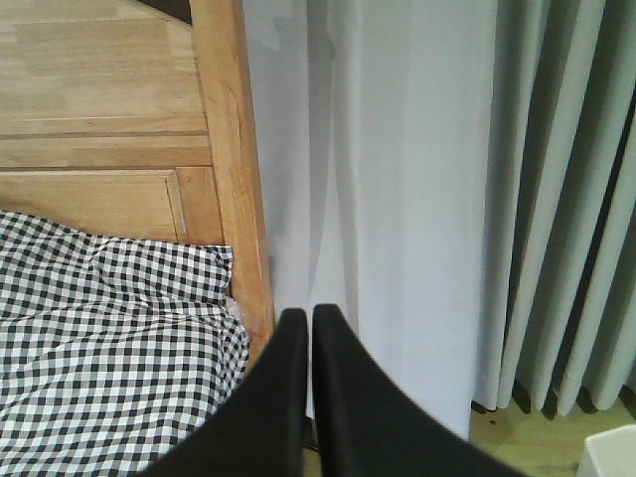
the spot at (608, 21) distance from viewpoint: 85 cm.
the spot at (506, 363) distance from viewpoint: 116 cm.
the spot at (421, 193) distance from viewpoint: 89 cm.
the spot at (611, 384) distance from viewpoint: 117 cm.
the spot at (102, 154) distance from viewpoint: 82 cm.
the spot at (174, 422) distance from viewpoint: 62 cm.
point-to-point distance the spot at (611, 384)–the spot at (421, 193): 73 cm.
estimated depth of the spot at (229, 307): 87 cm.
